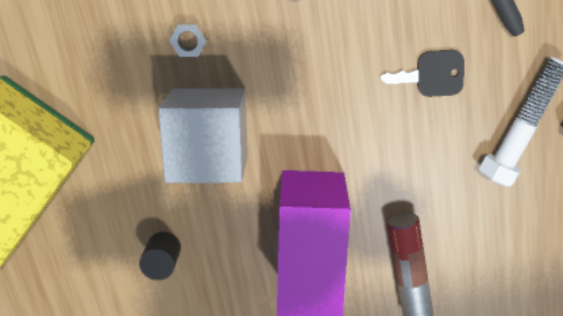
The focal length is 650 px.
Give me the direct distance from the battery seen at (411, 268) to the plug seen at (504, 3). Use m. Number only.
0.150
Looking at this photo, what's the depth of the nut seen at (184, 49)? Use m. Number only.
0.333
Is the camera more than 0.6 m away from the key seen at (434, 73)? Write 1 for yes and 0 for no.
0
